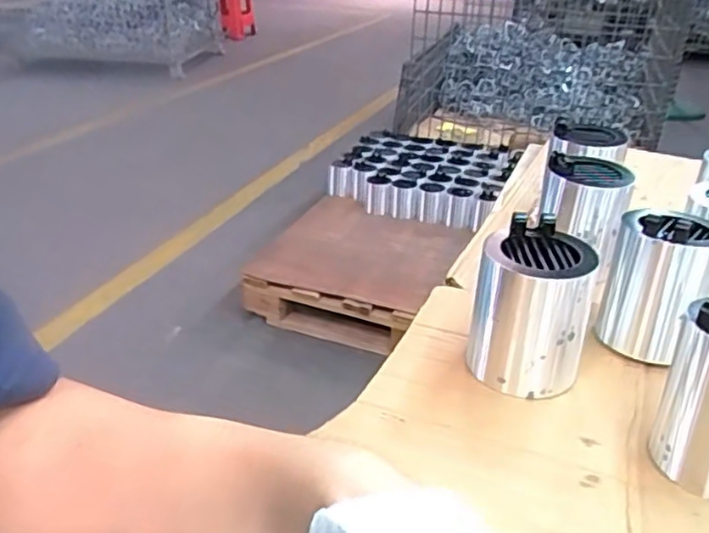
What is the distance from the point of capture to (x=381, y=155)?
8.507 feet

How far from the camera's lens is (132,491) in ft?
0.69

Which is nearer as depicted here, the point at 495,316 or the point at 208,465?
the point at 208,465

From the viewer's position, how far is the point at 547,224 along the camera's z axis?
1.776 ft

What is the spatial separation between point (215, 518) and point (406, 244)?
6.355 ft

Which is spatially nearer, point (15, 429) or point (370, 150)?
point (15, 429)

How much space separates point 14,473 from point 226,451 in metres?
0.08

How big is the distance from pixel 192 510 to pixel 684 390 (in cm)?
35.4

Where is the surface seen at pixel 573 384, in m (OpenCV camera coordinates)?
(0.178, 0.096, 0.537)

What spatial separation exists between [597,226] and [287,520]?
57.8 centimetres

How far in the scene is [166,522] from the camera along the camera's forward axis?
201 mm

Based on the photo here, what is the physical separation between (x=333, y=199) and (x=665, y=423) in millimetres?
2027

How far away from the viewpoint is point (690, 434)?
17.04 inches

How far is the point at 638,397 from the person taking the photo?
0.53m

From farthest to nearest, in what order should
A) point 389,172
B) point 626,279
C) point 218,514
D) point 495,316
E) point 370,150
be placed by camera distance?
point 370,150, point 389,172, point 626,279, point 495,316, point 218,514

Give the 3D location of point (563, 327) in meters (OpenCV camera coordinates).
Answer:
(0.157, 0.046, 0.498)

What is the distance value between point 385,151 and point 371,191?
30.9cm

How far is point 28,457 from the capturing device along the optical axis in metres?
0.23

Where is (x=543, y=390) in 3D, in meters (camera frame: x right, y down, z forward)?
(0.150, 0.098, 0.524)

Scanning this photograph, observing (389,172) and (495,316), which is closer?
(495,316)

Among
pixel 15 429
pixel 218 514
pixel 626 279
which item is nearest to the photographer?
pixel 218 514

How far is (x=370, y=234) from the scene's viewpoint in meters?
2.15

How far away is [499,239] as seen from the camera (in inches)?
21.11
